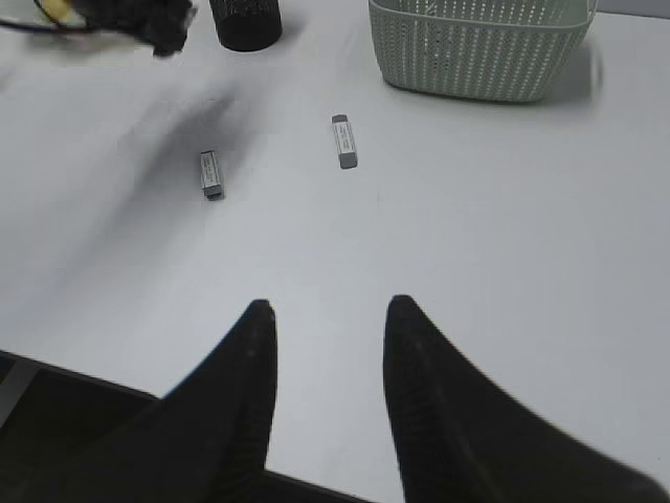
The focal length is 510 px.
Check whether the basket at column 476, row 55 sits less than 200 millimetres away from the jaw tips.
No.
